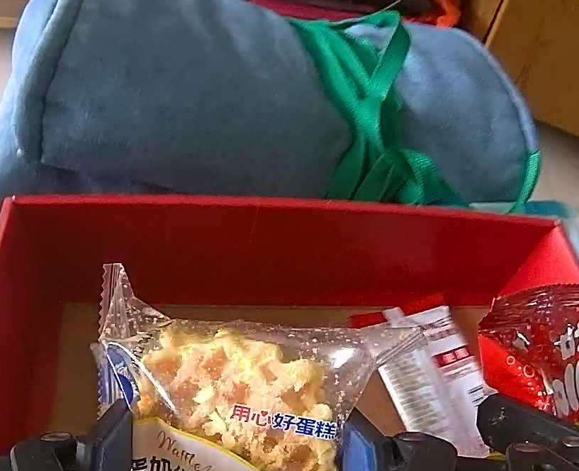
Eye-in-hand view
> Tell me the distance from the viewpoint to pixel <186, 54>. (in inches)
10.9
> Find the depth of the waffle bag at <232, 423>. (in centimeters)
12.3
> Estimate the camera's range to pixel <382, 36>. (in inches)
15.9
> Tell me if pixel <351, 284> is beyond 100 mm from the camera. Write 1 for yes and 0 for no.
1
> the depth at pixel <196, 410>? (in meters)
0.125
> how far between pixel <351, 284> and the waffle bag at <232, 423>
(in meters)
0.164
